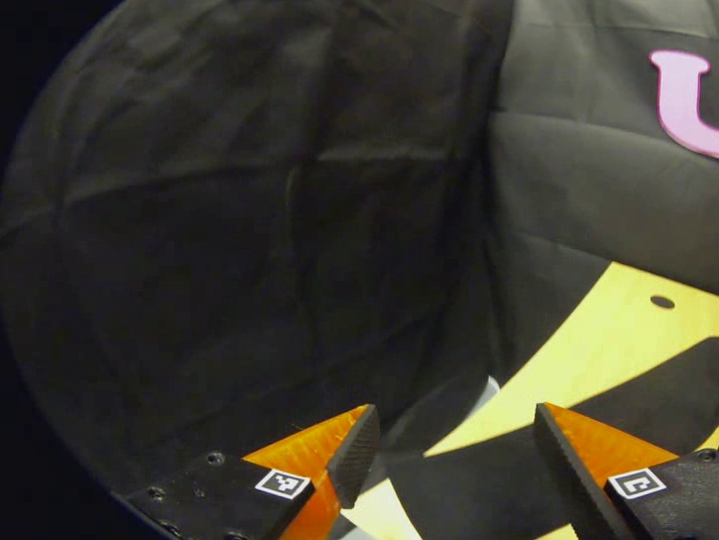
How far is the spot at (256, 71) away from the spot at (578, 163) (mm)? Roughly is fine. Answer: 682 mm
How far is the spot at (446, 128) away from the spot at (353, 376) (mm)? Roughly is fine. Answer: 572 mm
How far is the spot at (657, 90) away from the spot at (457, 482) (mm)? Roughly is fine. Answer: 865 mm
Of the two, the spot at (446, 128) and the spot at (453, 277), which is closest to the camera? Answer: the spot at (446, 128)
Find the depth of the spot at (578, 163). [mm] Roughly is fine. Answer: 551 mm
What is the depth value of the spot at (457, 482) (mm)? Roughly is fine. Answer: 176 mm
